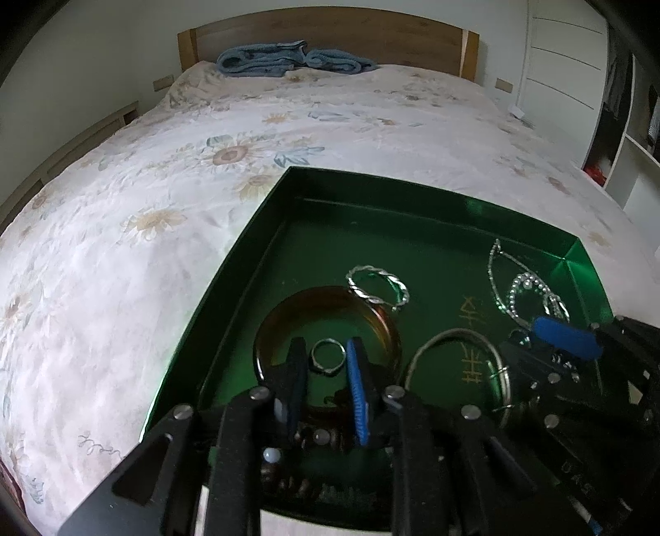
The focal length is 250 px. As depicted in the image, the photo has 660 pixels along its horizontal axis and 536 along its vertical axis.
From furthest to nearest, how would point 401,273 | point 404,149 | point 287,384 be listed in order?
point 404,149, point 401,273, point 287,384

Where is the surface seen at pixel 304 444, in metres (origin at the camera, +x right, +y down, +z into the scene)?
(-0.010, 0.075, 0.096)

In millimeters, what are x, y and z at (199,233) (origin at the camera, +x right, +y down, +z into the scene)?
(-106, -37, 190)

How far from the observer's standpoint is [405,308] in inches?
5.84

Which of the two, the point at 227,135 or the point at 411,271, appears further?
the point at 227,135

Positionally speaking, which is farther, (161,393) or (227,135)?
(227,135)

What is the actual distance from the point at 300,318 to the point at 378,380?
6.3cm

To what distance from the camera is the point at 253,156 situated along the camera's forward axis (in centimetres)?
28.8

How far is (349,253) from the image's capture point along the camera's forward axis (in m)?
0.177

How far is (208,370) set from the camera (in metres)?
0.117

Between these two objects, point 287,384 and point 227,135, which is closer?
point 287,384

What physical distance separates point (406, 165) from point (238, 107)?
0.553 metres

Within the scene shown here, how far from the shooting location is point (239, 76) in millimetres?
833

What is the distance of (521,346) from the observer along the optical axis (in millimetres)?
108

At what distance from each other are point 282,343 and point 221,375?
38mm

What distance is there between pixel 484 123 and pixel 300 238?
699 millimetres

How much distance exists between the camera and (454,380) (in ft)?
0.384

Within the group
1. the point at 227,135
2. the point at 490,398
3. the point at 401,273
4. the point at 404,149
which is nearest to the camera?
the point at 490,398

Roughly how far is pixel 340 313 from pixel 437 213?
0.126 m

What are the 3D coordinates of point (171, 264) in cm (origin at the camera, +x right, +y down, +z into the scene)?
(-11.8, -1.0, 16.7)

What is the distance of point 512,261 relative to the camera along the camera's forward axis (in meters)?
0.173

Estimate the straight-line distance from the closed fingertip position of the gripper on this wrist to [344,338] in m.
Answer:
0.010

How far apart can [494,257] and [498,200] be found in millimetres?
110

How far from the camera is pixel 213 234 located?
0.189 m

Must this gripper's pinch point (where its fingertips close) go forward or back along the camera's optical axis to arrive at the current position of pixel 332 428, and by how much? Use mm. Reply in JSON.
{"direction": "back", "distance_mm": 30}

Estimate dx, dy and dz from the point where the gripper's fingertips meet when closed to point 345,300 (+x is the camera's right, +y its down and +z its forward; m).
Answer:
(0.010, -0.023, 0.005)

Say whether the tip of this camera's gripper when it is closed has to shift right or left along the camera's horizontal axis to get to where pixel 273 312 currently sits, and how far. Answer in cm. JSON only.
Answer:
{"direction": "left", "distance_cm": 2.8}
